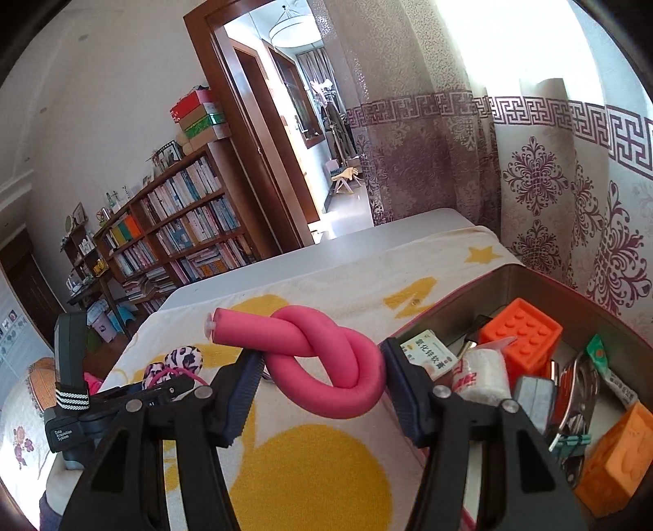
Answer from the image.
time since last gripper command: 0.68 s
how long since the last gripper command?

0.68 s

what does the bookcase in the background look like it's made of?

brown wood

Work out how far the surface at column 243, row 174 is from the surface at column 352, row 179. Reply in plain English.

Estimated: 2.437 metres.

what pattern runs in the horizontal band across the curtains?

The band has a Greek key pattern.

Distance of the orange studded block at column 520, row 333 from the lens? Reply in plain English.

I'd say 0.138 metres.

Could you estimate how far the knot at column 327, row 360 is from the camera? Reply in plain English.

The knot at column 327, row 360 sits about 0.106 metres away.

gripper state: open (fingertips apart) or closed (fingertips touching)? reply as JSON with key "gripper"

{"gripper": "open"}

